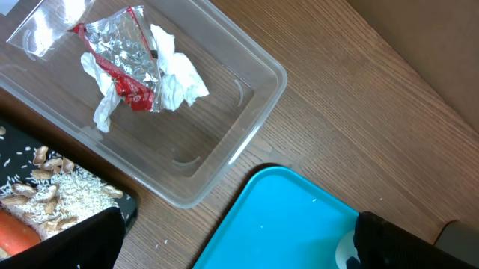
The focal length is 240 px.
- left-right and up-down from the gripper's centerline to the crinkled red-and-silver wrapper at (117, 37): left: 5.5 inches / up: 2.0 inches
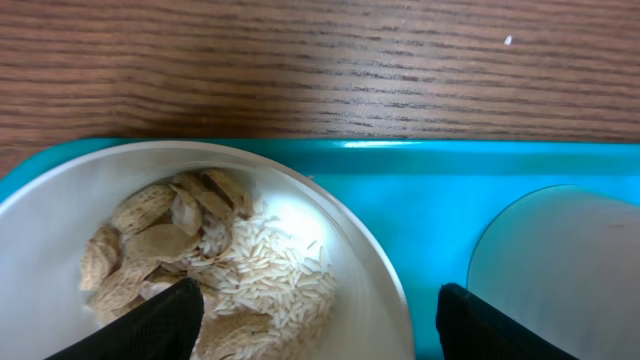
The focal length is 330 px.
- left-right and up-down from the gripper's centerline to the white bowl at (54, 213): left: 2.8 inches / up: 1.0 inches
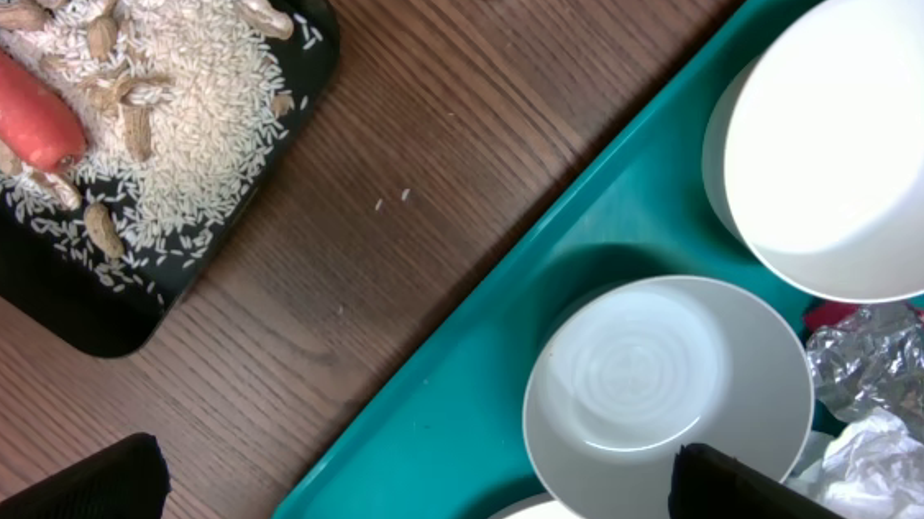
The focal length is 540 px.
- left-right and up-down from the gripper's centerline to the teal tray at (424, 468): right: 0.1 inches / down: 5.8 inches
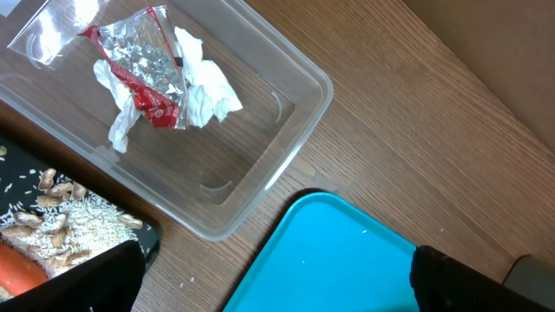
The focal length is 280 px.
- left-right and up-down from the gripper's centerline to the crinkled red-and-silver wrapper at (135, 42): left: 5.4 inches / up: 2.1 inches
